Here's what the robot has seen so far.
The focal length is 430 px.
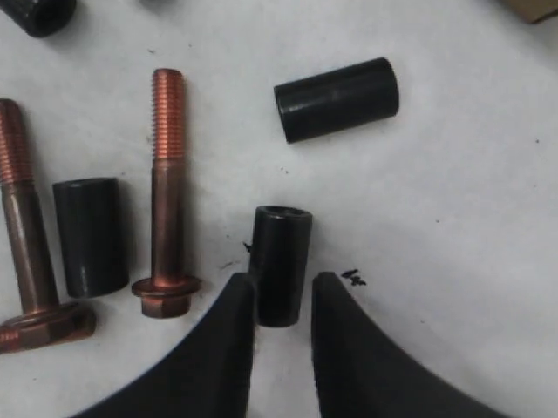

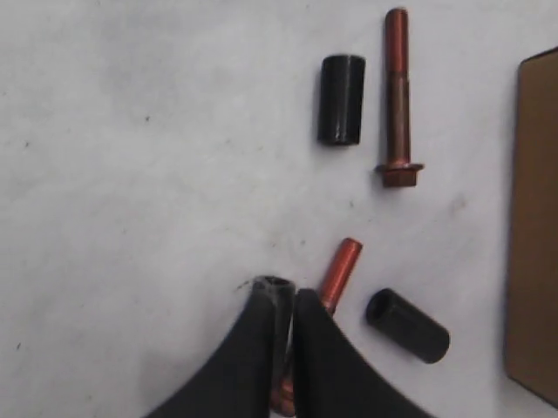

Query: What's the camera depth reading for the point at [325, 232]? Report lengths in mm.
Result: 194 mm
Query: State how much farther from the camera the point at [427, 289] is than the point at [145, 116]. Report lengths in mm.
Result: 43 mm
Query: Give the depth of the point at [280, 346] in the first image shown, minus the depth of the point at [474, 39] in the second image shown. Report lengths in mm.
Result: -53 mm
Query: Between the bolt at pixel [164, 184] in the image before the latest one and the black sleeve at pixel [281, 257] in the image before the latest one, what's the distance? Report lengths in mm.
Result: 42 mm
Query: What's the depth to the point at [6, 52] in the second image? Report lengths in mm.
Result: 154 mm
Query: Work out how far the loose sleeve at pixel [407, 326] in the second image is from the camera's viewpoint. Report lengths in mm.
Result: 193 mm
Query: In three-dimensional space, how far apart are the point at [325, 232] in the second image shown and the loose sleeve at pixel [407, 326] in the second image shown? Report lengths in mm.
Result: 55 mm
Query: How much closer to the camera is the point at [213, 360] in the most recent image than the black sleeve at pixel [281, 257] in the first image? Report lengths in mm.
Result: 49 mm
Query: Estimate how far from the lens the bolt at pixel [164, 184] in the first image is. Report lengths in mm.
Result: 131 mm
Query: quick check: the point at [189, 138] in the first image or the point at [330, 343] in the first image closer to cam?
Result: the point at [330, 343] in the first image
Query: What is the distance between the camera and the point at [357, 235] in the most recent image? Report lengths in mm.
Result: 198 mm
